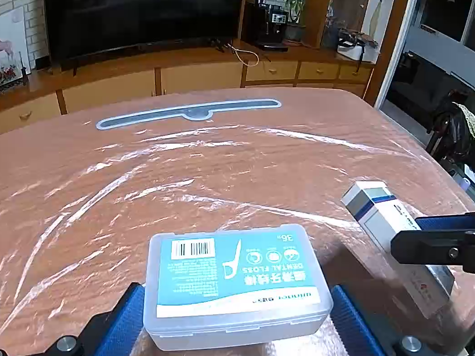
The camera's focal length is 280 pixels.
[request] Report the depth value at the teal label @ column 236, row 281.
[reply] 0.114 meters
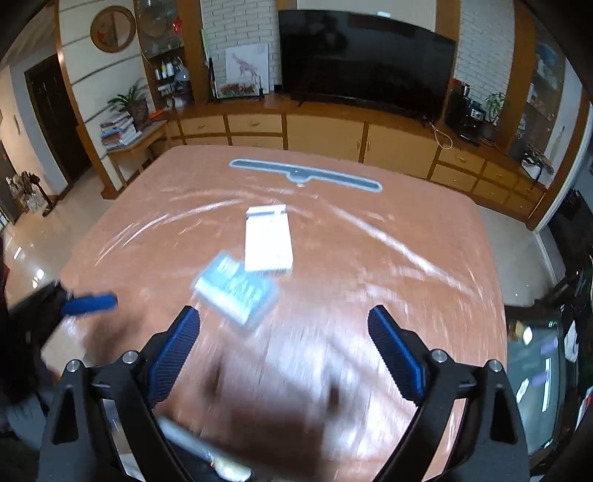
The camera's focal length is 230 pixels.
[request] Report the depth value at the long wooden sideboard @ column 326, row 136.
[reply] 1.440 meters
